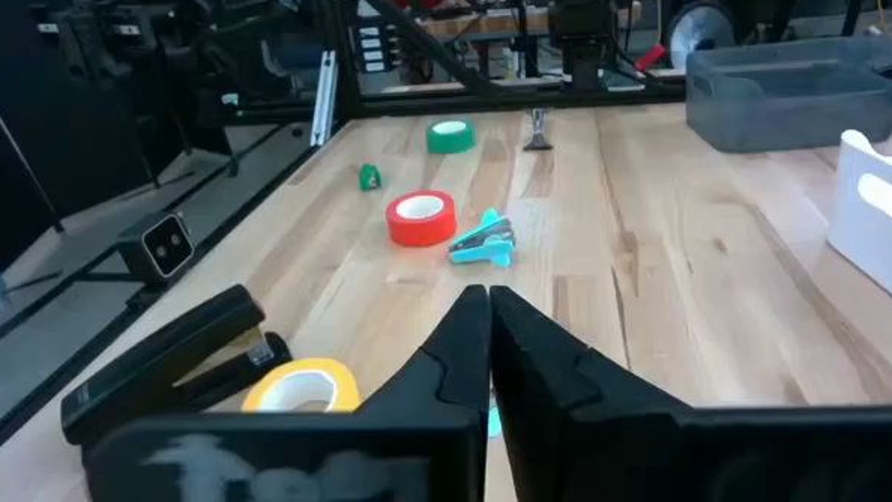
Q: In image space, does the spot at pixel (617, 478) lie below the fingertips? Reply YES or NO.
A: YES.
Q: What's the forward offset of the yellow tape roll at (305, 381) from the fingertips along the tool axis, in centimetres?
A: 13.0 centimetres from the fingertips.
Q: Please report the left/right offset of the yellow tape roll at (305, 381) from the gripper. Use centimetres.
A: For the yellow tape roll at (305, 381): 9.2 centimetres to the left.
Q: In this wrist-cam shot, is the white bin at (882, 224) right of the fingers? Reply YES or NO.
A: YES
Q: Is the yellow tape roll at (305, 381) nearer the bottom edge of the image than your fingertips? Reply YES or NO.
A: YES.
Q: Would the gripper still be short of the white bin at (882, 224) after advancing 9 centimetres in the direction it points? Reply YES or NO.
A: YES
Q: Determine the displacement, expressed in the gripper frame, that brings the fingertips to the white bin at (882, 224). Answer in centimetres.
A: Using the gripper's own axes, the move from the fingertips to the white bin at (882, 224) is 26.2 centimetres to the right, 4.8 centimetres down and 19.4 centimetres forward.
